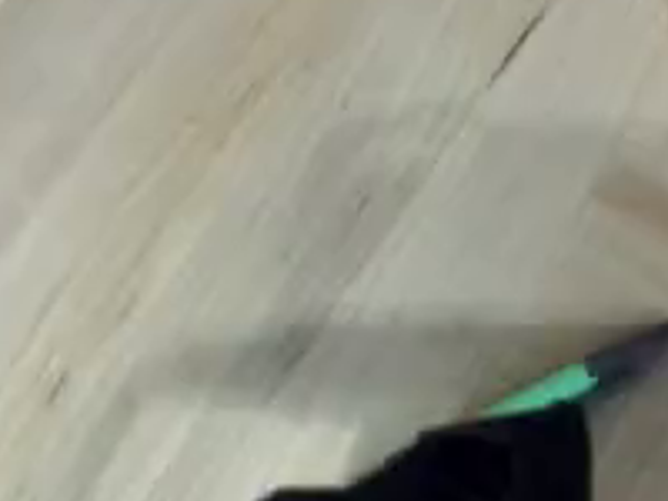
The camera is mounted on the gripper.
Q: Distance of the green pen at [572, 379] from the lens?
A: around 361 millimetres
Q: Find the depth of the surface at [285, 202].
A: around 390 millimetres
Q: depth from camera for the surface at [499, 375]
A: around 372 millimetres
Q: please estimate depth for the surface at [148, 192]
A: around 395 millimetres
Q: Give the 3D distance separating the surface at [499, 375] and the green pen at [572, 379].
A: around 24 millimetres
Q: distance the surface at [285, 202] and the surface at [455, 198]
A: around 52 millimetres
